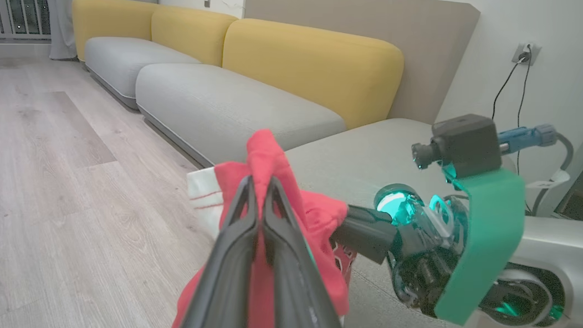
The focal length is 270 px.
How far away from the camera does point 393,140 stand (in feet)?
3.21

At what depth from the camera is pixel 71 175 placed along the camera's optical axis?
1.02m

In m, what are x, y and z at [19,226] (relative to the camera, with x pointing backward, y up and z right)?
(-0.758, -0.201, -0.852)

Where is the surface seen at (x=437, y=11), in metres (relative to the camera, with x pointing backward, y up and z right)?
(-1.221, 0.684, 0.655)

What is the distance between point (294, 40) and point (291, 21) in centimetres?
43.6

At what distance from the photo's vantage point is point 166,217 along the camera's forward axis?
934 mm

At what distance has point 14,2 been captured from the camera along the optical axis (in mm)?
2288

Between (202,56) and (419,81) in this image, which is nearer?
(419,81)

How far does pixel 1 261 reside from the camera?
2.137 ft

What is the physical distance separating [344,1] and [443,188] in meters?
1.26

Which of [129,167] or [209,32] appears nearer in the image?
[129,167]

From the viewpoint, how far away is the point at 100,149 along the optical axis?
1220 mm

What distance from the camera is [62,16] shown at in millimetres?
2369

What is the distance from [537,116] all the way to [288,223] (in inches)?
63.46

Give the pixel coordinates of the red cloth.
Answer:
(270, 160)

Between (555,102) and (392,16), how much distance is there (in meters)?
0.80

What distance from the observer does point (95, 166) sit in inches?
43.56
